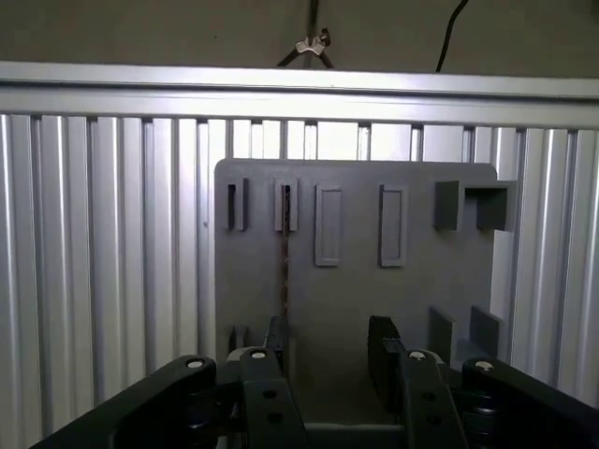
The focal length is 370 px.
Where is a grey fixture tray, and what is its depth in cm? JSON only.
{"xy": [391, 238], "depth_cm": 26.5}
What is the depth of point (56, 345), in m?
0.278
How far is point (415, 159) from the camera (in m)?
0.279
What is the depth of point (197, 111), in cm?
26.8
